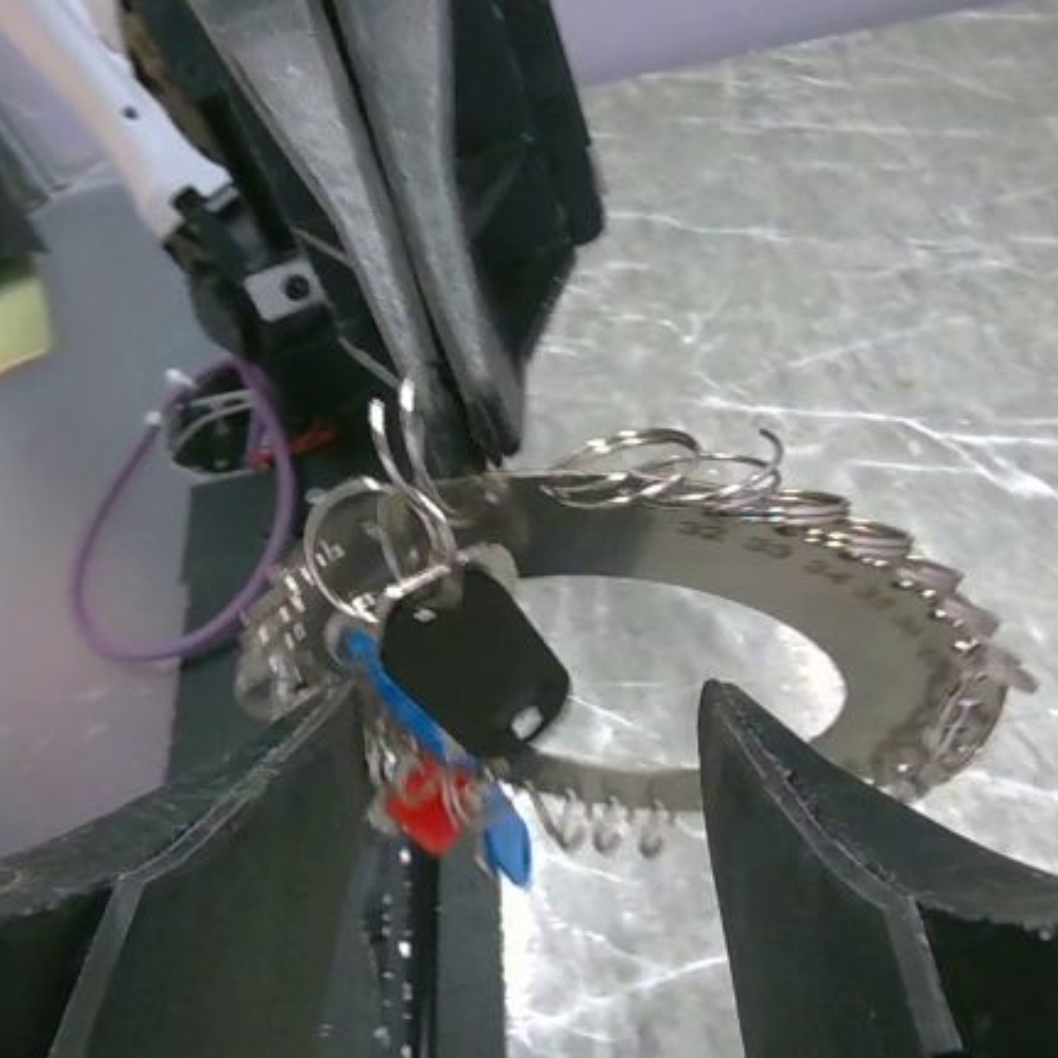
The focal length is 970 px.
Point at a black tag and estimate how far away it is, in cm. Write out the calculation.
Position in the image: (476, 662)
Opposite edges: (426, 712), (523, 615)
Span in pixels = sqrt((523 - 426)^2 + (712 - 615)^2) = 137 px
Real span: about 2.1 cm
Distance = focal length * real span / span in pixels = 970 * 2.1 / 137 = 14.9 cm
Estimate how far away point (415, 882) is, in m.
0.404
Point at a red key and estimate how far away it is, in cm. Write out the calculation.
Position in the image: (422, 809)
Opposite edges: (407, 835), (464, 774)
Span in pixels = sqrt((464 - 407)^2 + (835 - 774)^2) = 83 px
Real span: about 1.4 cm
Distance = focal length * real span / span in pixels = 970 * 1.4 / 83 = 16.4 cm
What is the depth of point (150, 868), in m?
0.078
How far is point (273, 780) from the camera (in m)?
0.102
